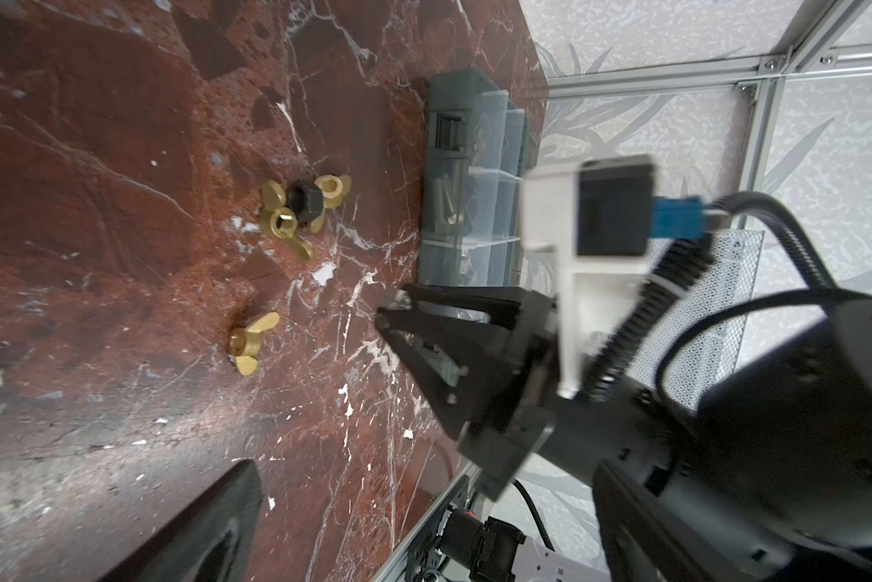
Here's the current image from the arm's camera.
Prompt: Work out how much the end effector should move sideways and vertically to point at the grey organizer box located at x=465, y=113.
Response: Right 0.034 meters, then up 0.089 meters

Prompt: What's the distance between the gripper's fingertips and the brass wing nut located at x=244, y=345?
Response: 0.136 meters

Prompt: Going 0.1 meters along the direction the fingers point: short of the grey organizer box located at x=465, y=113 still?
Response: Yes

